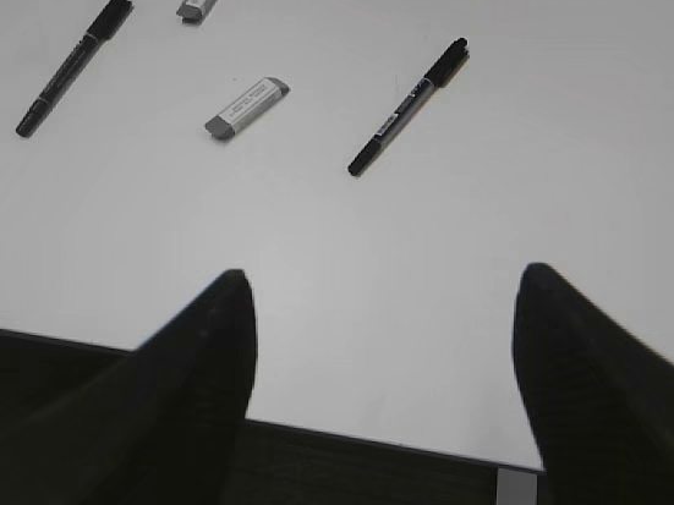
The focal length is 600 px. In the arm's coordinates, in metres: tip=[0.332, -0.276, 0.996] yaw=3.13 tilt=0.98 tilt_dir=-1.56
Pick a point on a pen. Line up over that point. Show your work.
Pen: at (436, 77)
Spot straight below the gripper: (402, 465)
Gap right in the picture: about 0.032 m
Gap up in the picture: about 0.247 m
Picture right, in the arm's axes = (cos(yaw), sin(yaw)) = (cos(3.13), sin(3.13)) = (-1.000, 0.012)
Picture up, in the arm's axes = (-sin(yaw), cos(yaw)) = (-0.012, -1.000)
Move = gap right * picture right + gap up * picture up = 0.032 * (-1.000, 0.012) + 0.247 * (-0.012, -1.000) = (-0.035, -0.247) m
Target = tip + move = (0.332, -0.276) + (-0.035, -0.247) = (0.297, -0.523) m
Distance to move = sqrt((-0.035)^2 + (-0.247)^2) = 0.249 m
Already lined up (within 0.02 m)? 0.249 >= 0.02, so no
